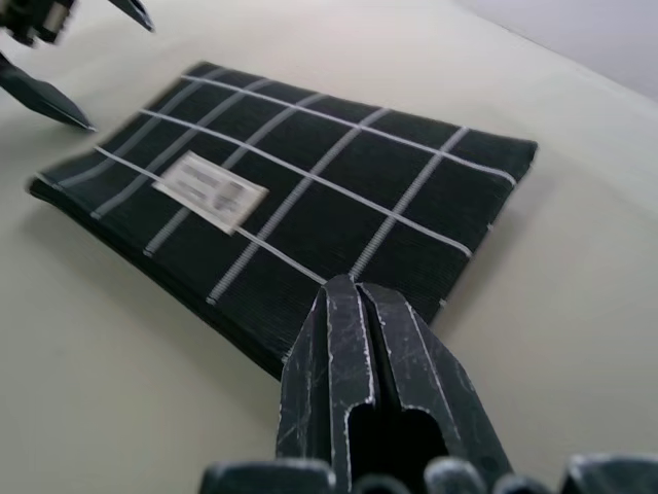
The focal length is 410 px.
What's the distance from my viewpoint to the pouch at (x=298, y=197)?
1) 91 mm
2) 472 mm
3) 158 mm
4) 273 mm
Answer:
3
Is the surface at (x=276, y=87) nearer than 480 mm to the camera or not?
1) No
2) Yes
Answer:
2
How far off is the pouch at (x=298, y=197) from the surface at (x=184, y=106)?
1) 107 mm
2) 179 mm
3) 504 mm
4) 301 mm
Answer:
1
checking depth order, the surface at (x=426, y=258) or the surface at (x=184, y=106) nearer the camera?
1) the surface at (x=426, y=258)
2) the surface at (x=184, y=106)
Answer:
1
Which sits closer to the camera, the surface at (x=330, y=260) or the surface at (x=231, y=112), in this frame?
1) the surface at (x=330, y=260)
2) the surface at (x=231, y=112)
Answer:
1
